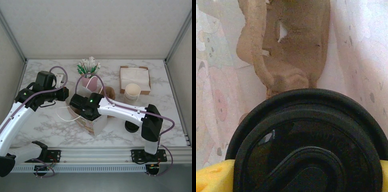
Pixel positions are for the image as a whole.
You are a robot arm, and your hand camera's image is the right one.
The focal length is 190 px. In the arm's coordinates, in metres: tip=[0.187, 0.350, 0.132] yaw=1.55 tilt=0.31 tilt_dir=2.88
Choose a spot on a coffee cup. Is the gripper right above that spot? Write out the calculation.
Coffee cup: pixel (307, 135)
Where the gripper would land: (305, 170)
Gap right in the image ≈ 0.001 m
Gap up in the image ≈ 0.019 m
Image right, in the arm's axes = (cos(yaw), sin(yaw)) = (cos(1.55), sin(1.55)) = (0.021, 1.000)
Image up, in the arm's axes = (-sin(yaw), cos(yaw)) = (-1.000, 0.021)
Move = gap right × image right + gap up × image up = 0.001 × (0.021, 1.000) + 0.019 × (-1.000, 0.021) = (-0.019, 0.001) m
New position = tip + move = (0.187, 0.350) + (-0.019, 0.001) = (0.168, 0.351) m
Length of the move = √((-0.019)² + 0.001²) = 0.019 m
Lined up (within 0.02 m)? 0.019 < 0.02, so yes
